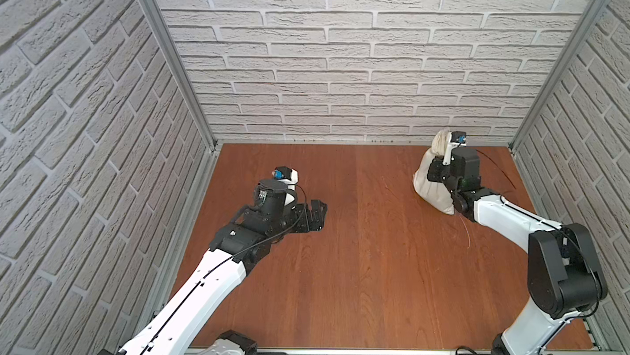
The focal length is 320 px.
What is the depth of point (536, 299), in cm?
51.9
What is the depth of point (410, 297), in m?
0.866
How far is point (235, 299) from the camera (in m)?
0.862
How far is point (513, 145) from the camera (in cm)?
125.2
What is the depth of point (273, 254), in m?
0.948
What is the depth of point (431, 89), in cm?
108.7
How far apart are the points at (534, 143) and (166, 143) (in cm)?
124.6
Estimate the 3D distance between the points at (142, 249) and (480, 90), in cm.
113.8
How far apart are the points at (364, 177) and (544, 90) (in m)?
0.664
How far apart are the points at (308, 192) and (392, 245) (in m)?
0.334
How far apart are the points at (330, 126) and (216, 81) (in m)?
0.417
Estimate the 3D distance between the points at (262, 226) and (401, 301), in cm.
48.1
